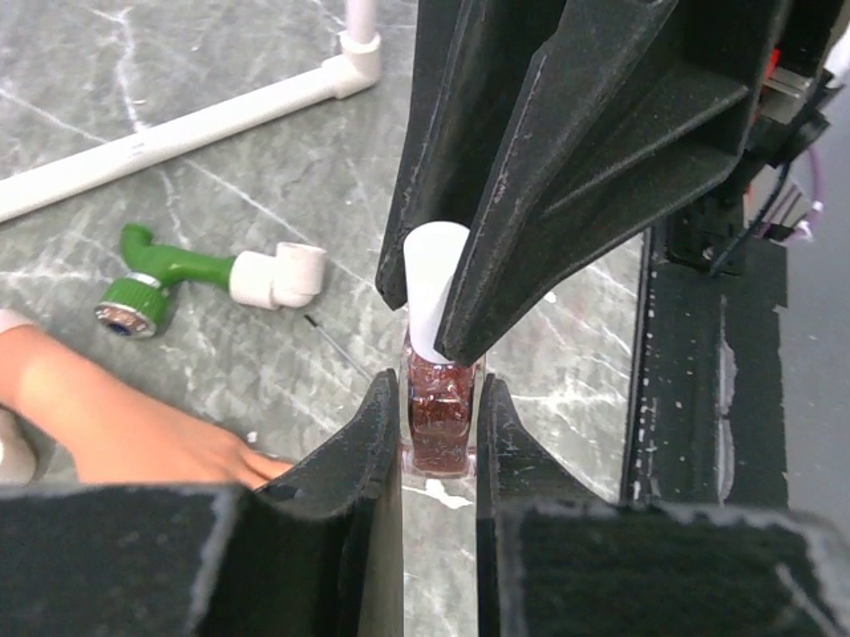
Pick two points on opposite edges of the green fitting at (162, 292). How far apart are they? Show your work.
Actual size ≈ 6.6 cm
Edge pixels: (148, 336), (178, 249)
Size in the image = √((178 - 148)² + (336 - 249)²) = 92 px
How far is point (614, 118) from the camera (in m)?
0.11
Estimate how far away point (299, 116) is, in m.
0.50
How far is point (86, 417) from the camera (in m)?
0.32
